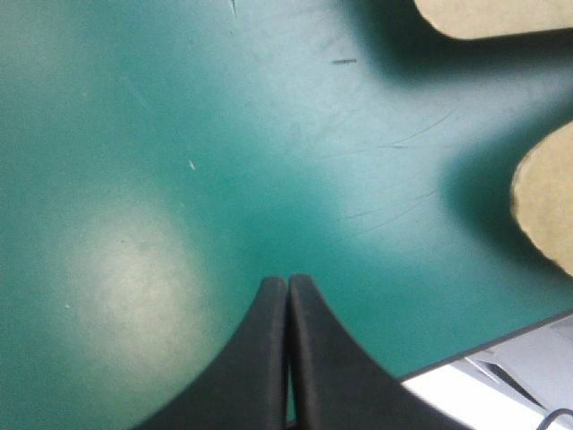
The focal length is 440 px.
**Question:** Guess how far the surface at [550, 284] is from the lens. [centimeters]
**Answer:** 18.4 cm

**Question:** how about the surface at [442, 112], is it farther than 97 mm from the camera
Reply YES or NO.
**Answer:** YES

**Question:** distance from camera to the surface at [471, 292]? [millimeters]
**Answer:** 185 mm

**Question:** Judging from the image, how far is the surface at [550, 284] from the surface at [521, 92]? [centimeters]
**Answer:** 7.9 cm

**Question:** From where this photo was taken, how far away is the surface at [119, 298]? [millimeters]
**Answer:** 192 mm

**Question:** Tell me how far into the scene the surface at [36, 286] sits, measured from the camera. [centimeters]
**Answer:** 19.3 cm

